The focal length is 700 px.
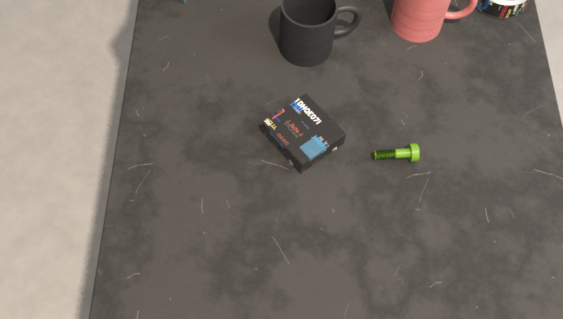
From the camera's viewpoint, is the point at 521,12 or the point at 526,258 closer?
the point at 526,258

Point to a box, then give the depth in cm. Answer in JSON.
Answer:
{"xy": [303, 133], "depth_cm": 85.6}

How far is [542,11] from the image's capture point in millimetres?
2099

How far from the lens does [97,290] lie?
0.772 meters

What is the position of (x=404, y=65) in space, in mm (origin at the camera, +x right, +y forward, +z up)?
(167, 946, 128)

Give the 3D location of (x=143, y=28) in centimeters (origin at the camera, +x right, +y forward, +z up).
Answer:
(-19.0, 95.9, 18.0)

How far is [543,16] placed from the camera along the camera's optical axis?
209.0 cm

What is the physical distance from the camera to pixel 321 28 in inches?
34.38

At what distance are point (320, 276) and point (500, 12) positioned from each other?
0.470 meters

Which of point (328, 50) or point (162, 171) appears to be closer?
point (162, 171)

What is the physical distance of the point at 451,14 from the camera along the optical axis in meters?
0.961

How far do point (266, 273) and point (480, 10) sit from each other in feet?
1.639

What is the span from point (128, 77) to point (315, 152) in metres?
0.272

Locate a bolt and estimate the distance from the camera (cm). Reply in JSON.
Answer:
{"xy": [400, 153], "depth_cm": 85.7}

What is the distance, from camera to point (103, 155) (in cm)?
179.0

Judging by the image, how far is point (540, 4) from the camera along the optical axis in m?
2.113

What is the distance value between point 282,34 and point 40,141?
1.096 m

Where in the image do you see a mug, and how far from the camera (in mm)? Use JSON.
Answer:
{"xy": [314, 38], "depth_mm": 888}

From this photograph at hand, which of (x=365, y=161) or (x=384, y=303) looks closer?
(x=384, y=303)

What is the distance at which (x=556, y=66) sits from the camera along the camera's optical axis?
78.56 inches
